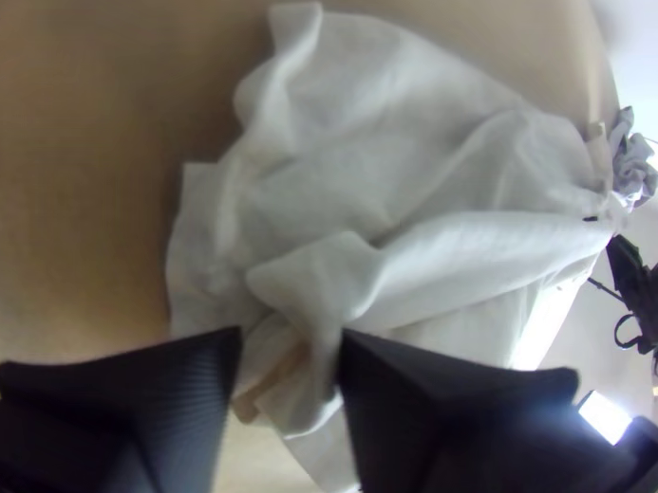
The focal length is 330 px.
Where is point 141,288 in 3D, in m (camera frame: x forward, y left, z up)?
(0.114, 0.074, -0.017)

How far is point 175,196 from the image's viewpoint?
0.355 feet

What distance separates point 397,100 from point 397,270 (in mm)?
72

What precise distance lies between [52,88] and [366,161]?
12.3cm

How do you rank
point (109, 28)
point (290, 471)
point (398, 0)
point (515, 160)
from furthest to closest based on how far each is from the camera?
point (290, 471), point (515, 160), point (398, 0), point (109, 28)

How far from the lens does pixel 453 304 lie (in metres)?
0.157

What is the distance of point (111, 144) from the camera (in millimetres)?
89

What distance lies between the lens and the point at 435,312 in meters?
0.154

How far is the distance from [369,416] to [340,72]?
0.113 m

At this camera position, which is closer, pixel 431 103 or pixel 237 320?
pixel 237 320

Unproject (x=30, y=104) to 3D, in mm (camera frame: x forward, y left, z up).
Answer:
(66, 95, 48)

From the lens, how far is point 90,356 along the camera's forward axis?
0.110 m

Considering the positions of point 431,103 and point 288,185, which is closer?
point 288,185

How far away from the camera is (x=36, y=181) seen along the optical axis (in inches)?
3.01

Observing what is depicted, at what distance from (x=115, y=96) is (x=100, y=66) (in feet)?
0.041

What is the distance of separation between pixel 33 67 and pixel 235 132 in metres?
0.080

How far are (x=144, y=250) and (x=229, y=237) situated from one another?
0.114 feet

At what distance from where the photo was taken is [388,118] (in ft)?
0.434

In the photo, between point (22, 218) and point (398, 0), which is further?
point (398, 0)

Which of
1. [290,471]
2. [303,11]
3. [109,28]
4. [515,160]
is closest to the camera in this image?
[109,28]

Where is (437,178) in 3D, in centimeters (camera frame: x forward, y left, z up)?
(15.3, -5.4, 3.3)

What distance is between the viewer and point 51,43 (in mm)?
61

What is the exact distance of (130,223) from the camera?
0.336 feet
